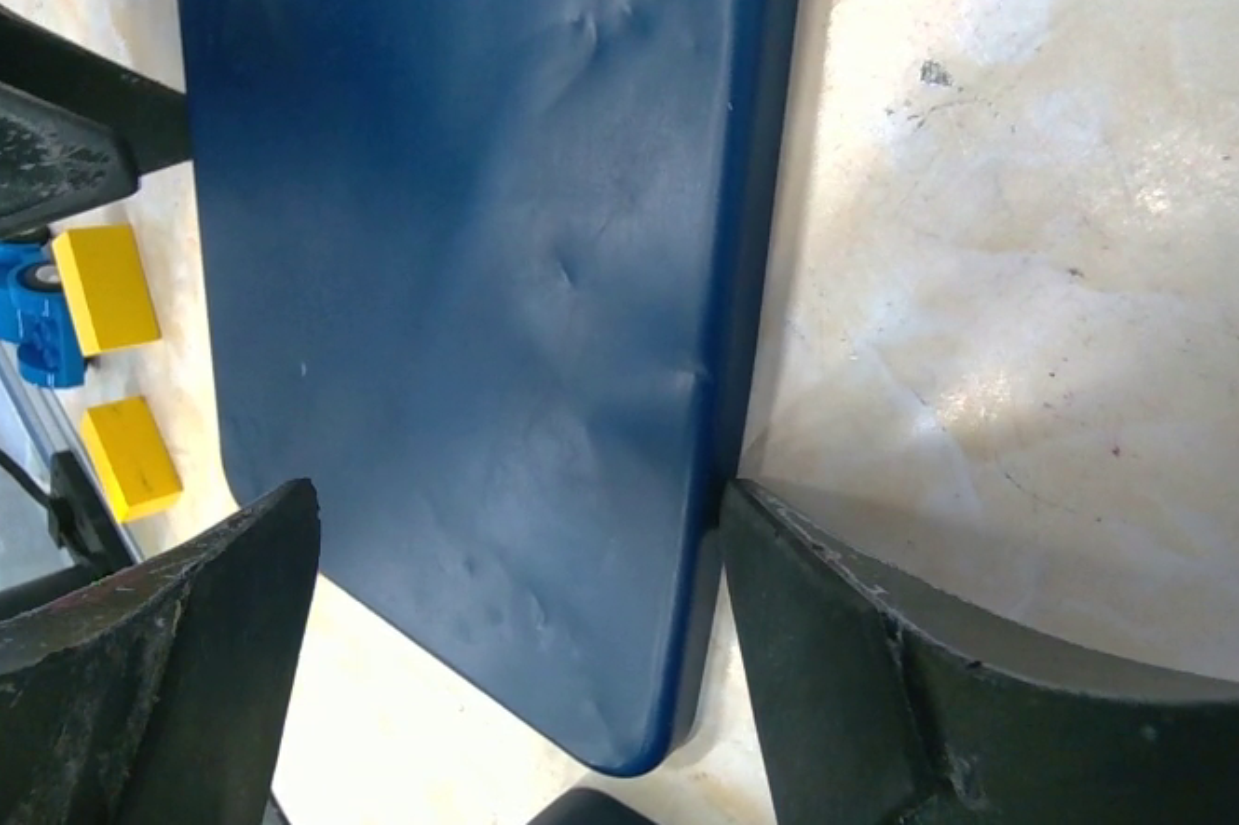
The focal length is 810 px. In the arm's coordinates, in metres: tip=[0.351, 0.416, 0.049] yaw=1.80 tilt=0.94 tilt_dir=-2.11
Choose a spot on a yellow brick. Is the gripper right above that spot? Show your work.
Yellow brick: at (122, 438)
Going straight down, the gripper lands at: (582, 470)
Gap right in the picture ~ -0.274 m
Gap up in the picture ~ -0.061 m (measured parallel to the ground, though from here the point appears above the landing spot)
Picture right, in the arm's axes = (cos(yaw), sin(yaw)) = (cos(1.80), sin(1.80)) = (-0.227, 0.974)
Picture up, in the arm's axes = (-sin(yaw), cos(yaw)) = (-0.974, -0.227)
Move = gap right * picture right + gap up * picture up = -0.274 * (-0.227, 0.974) + (-0.061) * (-0.974, -0.227) = (0.122, -0.253) m
New position = tip + move = (0.351, 0.416) + (0.122, -0.253) = (0.473, 0.163) m
Distance to move = sqrt(0.122**2 + (-0.253)**2) = 0.281 m
Lined up (within 0.02 m)? 0.281 >= 0.02, so no
